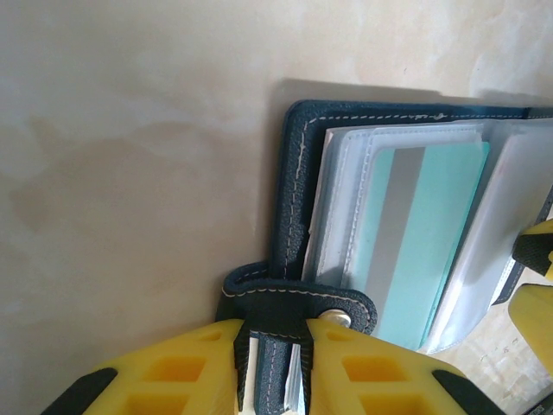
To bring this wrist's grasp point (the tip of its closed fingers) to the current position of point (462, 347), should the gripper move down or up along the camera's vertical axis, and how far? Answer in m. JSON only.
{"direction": "down", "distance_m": 0.046}

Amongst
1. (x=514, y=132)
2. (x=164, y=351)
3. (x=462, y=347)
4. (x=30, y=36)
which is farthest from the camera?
(x=462, y=347)

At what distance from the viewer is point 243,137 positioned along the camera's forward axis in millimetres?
74

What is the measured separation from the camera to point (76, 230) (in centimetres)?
6.4

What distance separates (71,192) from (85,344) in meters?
0.035

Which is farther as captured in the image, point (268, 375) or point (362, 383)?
point (268, 375)

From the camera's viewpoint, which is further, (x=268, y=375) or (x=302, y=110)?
(x=268, y=375)

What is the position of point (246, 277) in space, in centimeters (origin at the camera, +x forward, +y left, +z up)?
(8.7, 0.6, -1.7)

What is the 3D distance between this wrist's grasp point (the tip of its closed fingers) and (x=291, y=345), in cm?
1.3

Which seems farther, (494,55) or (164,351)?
(494,55)

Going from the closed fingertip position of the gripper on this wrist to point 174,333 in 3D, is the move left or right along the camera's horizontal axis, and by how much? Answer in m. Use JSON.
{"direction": "left", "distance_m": 0.025}

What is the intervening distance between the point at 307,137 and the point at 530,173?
0.116 metres

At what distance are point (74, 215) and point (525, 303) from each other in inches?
5.68

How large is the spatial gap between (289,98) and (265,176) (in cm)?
1.9

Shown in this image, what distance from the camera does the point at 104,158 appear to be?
6.1 centimetres

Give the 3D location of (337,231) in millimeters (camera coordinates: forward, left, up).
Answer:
(85, -17, -5)

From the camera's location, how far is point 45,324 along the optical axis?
6.7 cm

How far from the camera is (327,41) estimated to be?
76 mm

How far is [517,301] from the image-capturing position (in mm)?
125

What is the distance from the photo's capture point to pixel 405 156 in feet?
0.294

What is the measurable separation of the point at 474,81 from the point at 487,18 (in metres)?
0.018

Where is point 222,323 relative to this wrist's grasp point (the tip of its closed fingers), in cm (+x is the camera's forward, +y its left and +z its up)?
(-0.9, 1.3, 0.6)

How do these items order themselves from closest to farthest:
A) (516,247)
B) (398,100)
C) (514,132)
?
1. (398,100)
2. (514,132)
3. (516,247)

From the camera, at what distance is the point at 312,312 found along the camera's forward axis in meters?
0.090

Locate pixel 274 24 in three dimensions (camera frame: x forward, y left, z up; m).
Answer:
(0.068, -0.001, 0.037)

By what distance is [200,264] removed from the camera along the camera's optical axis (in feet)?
0.265

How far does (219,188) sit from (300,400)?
0.274 ft
